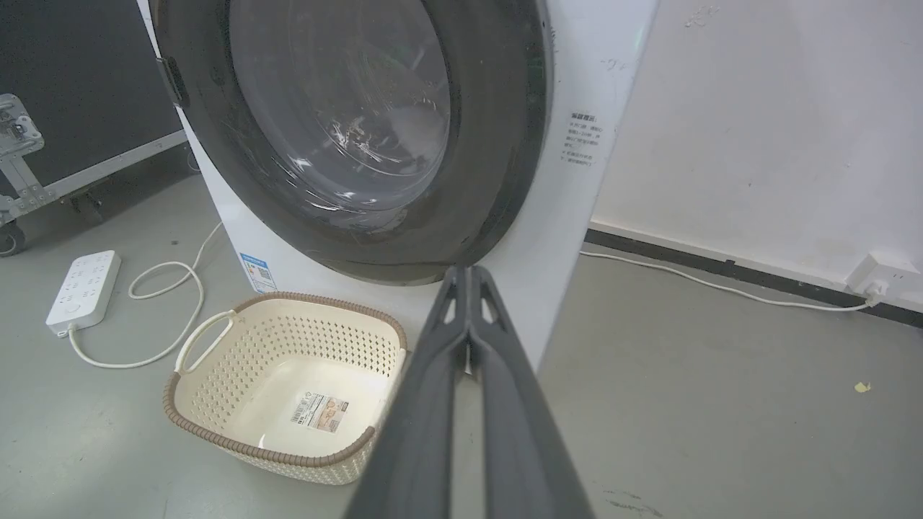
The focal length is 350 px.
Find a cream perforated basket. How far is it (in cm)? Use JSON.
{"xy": [283, 393], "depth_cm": 61.2}
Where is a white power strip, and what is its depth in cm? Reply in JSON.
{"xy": [81, 301], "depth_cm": 72.2}
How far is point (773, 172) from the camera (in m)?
0.72
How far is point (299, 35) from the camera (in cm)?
41.2
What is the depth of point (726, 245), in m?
0.85
